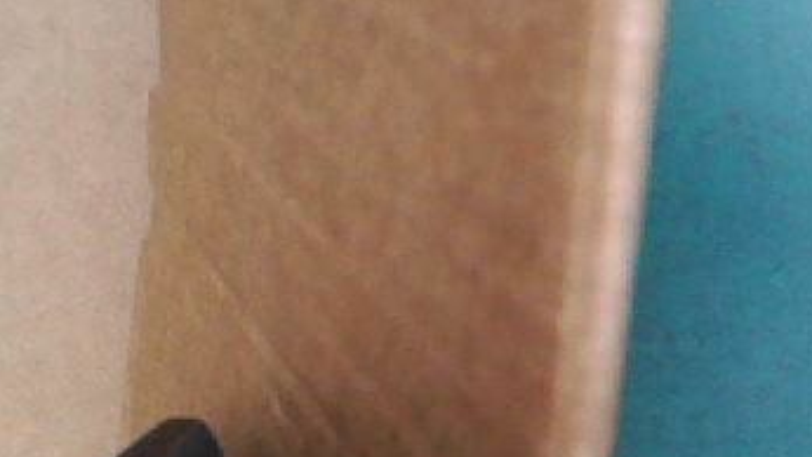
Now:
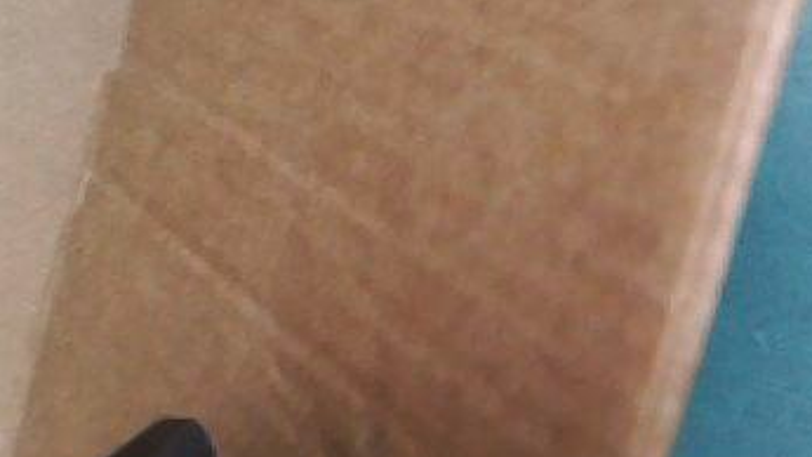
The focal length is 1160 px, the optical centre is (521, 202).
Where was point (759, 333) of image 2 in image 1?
[775, 277]
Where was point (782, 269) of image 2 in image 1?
[793, 203]
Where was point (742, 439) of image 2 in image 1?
[772, 395]
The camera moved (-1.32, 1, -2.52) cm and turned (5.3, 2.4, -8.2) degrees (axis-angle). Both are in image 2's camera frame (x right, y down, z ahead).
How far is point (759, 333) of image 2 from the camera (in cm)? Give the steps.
Match in image 1: (775, 277)
Lens distortion: small
Corrected for the turn = (775, 277) rotated by (-5.3, -2.4, 8.2) degrees = (706, 417)
Shift in y = 417 - 333 = 84 px
Pixels from centre = 417 - 202 = 215 px
Depth = (focal length · move down - pixels from centre · move ahead) / shift = (1160 · 1 - 215 · (-2.52)) / 84 = (1160 - (-541.8)) / 84 = 1701.8 / 84 = 20.3 cm
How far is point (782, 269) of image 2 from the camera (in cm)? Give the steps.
Match in image 1: (793, 203)
Lens distortion: small
Corrected for the turn = (793, 203) rotated by (-5.3, -2.4, 8.2) degrees = (733, 345)
Shift in y = 345 - 269 = 76 px
Pixels from centre = 345 - 202 = 143 px
Depth = (focal length · move down - pixels from centre · move ahead) / shift = (1160 · 1 - 143 · (-2.52)) / 76 = (1160 - (-360.36)) / 76 = 1520.36 / 76 = 20.0 cm
